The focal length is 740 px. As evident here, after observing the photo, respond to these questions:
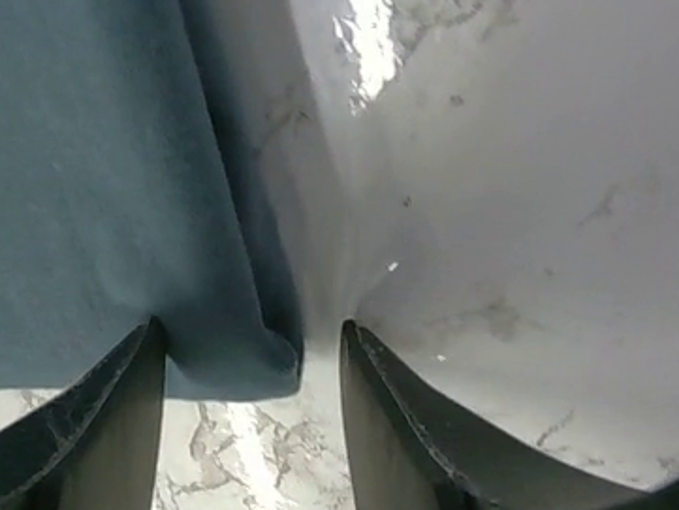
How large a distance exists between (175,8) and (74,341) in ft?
0.27

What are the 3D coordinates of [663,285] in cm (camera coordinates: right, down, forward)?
(5.1, 0.5, 12.2)

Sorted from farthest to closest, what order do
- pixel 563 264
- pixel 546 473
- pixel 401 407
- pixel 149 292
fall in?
1. pixel 149 292
2. pixel 563 264
3. pixel 401 407
4. pixel 546 473

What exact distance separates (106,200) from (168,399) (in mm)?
61

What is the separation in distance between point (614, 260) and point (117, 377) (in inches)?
3.21

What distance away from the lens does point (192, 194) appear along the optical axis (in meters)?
0.14

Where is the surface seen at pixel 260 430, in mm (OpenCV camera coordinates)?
(-19, 42, 178)

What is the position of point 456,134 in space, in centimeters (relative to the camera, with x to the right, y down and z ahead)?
(1.9, -2.0, 12.3)

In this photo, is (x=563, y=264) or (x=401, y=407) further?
(x=563, y=264)

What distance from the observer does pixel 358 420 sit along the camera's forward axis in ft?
0.40

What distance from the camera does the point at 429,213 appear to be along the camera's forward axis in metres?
0.13

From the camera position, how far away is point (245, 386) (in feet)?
0.52

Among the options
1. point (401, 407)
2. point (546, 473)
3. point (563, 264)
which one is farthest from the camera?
point (563, 264)

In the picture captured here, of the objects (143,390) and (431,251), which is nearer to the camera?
(143,390)

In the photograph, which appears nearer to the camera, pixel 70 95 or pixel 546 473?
pixel 546 473

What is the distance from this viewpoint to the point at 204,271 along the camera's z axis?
14.4 cm

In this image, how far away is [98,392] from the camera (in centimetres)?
10.5

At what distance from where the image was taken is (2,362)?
180 mm

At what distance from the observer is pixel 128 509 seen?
10.1cm

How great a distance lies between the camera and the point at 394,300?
0.474ft

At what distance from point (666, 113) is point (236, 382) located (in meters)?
0.10

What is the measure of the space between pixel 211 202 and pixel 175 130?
0.60 inches
